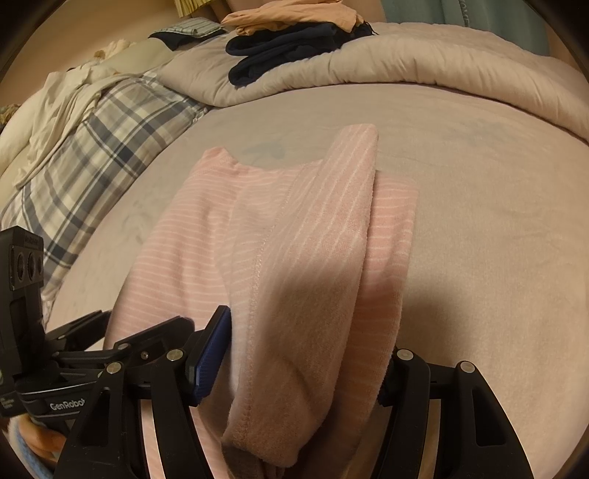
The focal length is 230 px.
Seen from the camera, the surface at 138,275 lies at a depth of 0.130 metres.
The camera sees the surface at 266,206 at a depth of 0.147 metres.
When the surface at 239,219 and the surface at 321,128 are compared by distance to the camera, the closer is the surface at 239,219.
